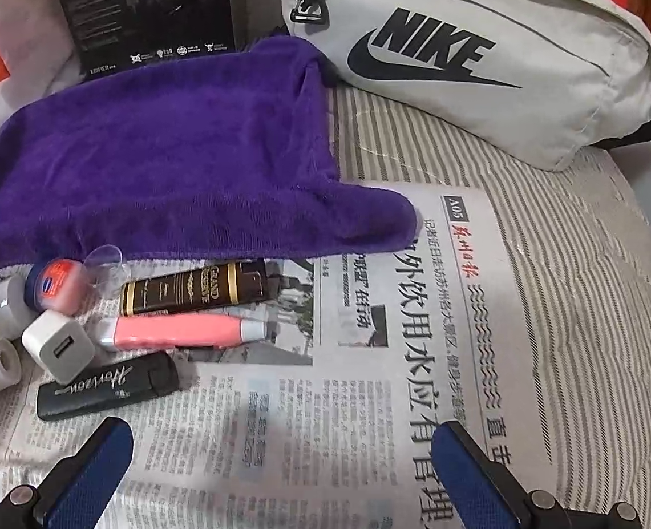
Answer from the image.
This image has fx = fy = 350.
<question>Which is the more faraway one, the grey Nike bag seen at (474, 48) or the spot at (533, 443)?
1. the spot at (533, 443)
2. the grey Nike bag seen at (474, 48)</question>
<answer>2. the grey Nike bag seen at (474, 48)</answer>
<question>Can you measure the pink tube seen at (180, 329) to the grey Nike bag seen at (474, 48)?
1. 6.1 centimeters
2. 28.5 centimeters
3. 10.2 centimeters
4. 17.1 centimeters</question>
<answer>2. 28.5 centimeters</answer>
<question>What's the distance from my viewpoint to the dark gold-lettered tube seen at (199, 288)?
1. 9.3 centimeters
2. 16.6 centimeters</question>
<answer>2. 16.6 centimeters</answer>
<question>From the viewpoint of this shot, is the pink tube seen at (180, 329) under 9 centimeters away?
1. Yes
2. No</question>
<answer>2. No</answer>
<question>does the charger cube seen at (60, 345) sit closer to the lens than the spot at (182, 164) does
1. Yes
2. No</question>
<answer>1. Yes</answer>
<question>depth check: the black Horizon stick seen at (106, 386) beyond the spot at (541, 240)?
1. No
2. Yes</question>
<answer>1. No</answer>
